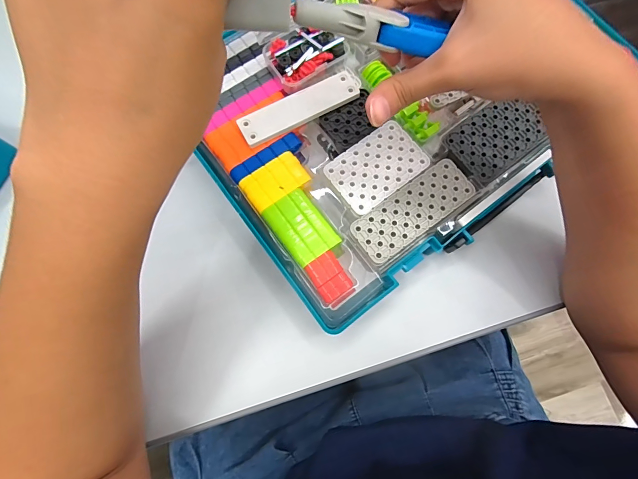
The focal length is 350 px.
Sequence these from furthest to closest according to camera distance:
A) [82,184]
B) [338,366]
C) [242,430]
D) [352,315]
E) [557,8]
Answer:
[242,430], [338,366], [352,315], [557,8], [82,184]

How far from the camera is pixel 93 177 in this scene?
0.132 m

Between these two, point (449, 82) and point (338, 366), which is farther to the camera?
point (338, 366)

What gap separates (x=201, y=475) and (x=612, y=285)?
1.498 ft

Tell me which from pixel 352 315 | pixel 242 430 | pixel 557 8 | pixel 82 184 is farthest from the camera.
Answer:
pixel 242 430

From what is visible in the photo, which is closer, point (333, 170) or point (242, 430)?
point (333, 170)

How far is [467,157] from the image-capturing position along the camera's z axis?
0.278m

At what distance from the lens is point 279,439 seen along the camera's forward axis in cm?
39.2

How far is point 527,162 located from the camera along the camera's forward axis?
27.6cm

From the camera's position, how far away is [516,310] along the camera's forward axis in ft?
0.941

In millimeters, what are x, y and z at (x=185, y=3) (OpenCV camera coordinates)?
(-45, -79, 117)

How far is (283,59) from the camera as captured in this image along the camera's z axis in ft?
0.909

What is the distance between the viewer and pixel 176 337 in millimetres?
287

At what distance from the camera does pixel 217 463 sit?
408 millimetres

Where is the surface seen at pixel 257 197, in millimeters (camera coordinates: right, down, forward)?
(-48, -33, 270)

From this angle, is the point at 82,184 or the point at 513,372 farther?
the point at 513,372

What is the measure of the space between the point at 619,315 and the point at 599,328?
0.023 m

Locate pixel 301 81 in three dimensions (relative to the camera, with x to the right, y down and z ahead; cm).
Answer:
(-1.4, -12.7, 28.0)

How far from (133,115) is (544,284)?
322mm

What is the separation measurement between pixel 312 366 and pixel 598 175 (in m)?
0.236

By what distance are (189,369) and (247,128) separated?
19.8cm

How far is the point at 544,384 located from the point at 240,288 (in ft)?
2.901

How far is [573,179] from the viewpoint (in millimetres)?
215
